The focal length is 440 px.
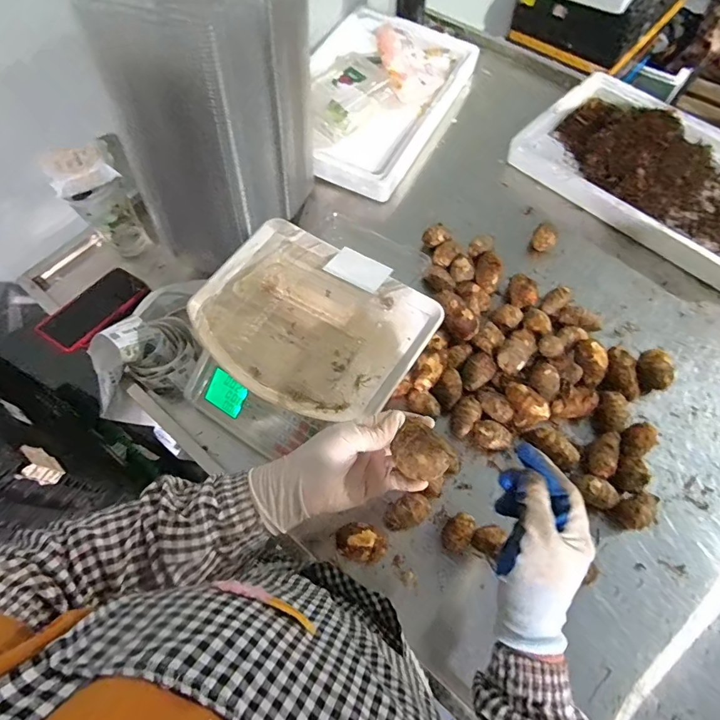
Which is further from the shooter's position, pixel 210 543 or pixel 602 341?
pixel 602 341

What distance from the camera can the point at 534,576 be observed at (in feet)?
1.130

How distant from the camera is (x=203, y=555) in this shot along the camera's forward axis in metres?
0.350

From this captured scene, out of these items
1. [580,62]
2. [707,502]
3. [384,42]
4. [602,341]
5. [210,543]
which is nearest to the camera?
[210,543]

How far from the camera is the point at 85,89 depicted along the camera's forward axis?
0.690 m

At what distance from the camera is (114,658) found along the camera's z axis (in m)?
0.210

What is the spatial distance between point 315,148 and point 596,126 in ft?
1.754

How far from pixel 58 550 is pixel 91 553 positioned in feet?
0.078

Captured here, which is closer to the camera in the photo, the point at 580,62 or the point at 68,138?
the point at 68,138

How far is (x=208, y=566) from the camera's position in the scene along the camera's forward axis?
0.361 metres

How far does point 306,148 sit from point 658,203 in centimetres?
63.4

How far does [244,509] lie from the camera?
366 millimetres

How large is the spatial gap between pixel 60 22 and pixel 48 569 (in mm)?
711

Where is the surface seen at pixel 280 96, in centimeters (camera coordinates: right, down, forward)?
(-11.6, -38.1, 63.1)

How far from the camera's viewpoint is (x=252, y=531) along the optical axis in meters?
0.367

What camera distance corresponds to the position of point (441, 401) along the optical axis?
24.60 inches

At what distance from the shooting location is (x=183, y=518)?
0.348m

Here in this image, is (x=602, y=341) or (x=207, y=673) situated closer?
(x=207, y=673)

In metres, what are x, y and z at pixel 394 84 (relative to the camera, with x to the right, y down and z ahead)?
(0.068, -0.548, 0.865)

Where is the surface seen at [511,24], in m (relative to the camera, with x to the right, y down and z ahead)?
(0.560, -1.243, 1.612)

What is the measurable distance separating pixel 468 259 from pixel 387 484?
0.468 metres

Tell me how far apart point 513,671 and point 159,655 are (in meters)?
0.272

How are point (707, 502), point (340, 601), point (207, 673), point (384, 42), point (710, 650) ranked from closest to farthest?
point (207, 673), point (340, 601), point (710, 650), point (707, 502), point (384, 42)
